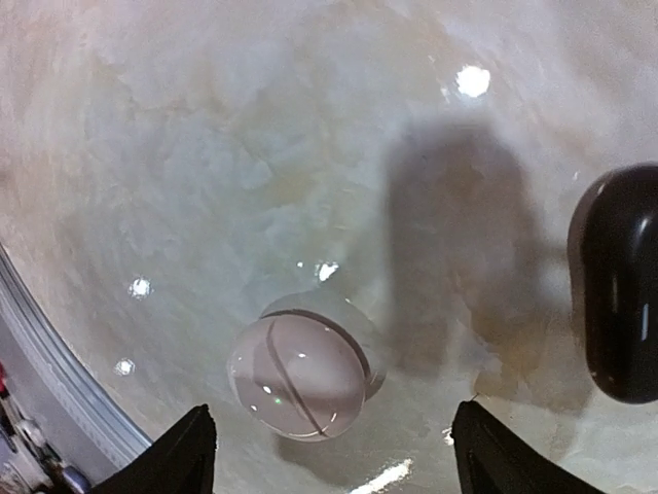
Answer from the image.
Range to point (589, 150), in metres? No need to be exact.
0.07 metres.

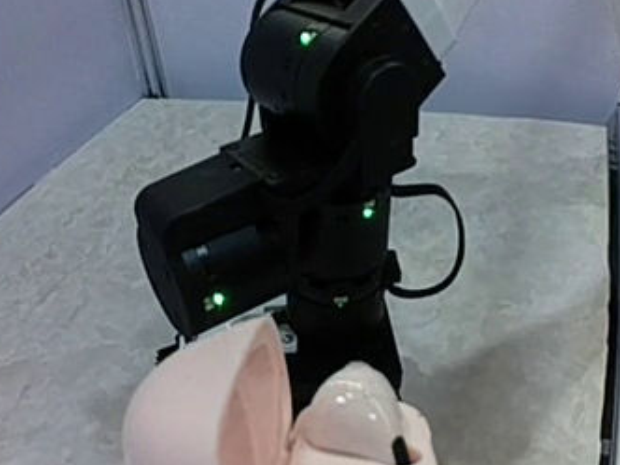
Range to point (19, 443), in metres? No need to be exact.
0.45 metres.

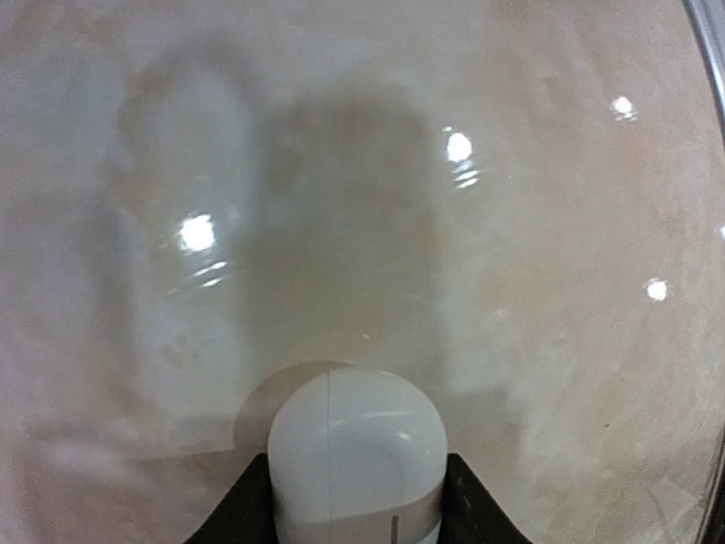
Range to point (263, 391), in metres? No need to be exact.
0.09 metres.

